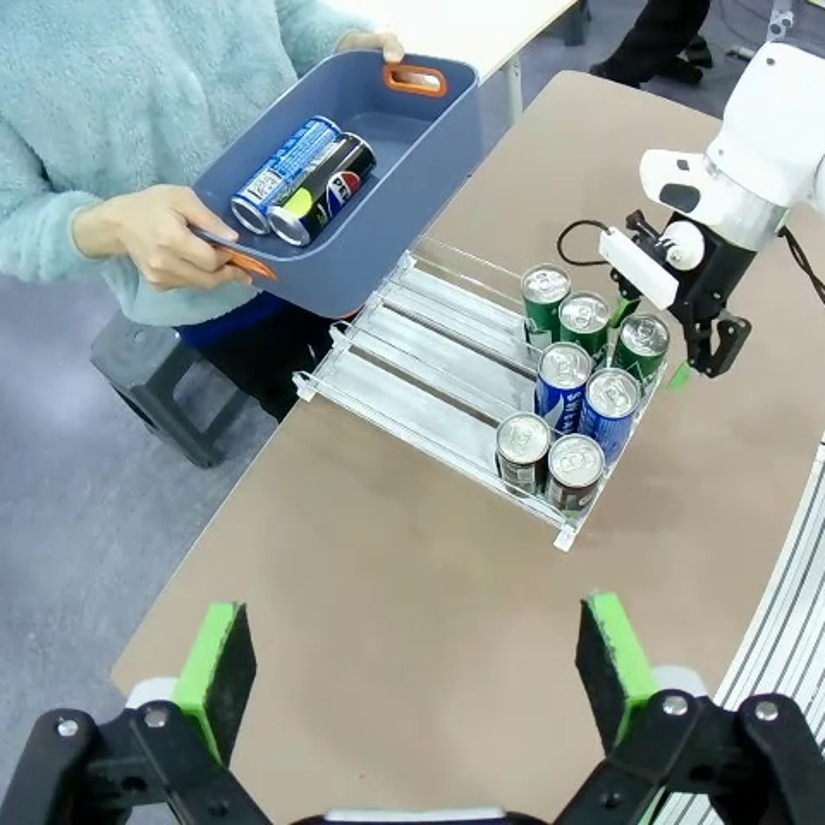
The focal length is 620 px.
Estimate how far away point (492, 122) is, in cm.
219.7
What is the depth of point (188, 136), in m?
0.599
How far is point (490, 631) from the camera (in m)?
0.620
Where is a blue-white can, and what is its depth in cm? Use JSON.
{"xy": [564, 361], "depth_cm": 57.6}
